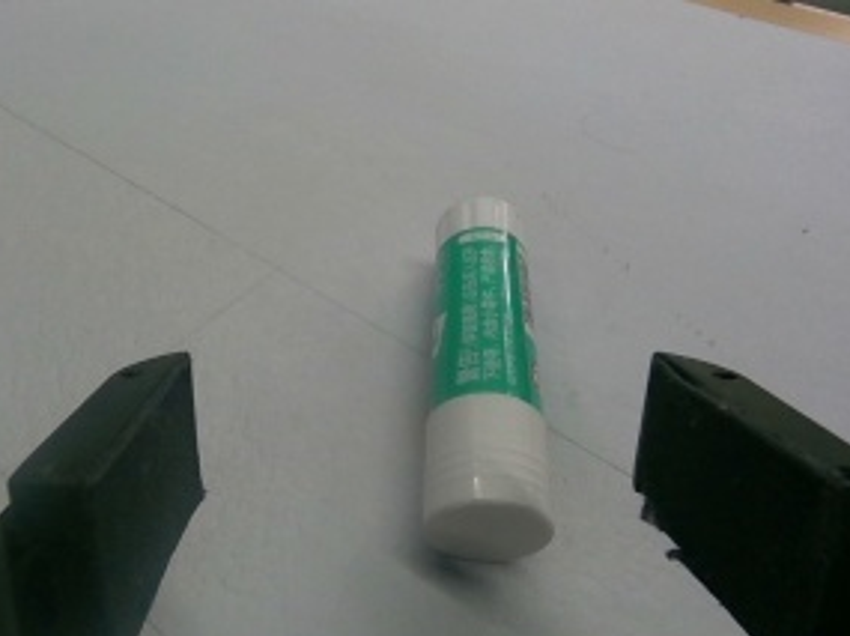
### Edge to edge, how wide is the glue stick in inches?
0.9 inches

### Range to the glue stick?
A: 2.6 inches
B: 4.9 inches
B: 4.9 inches

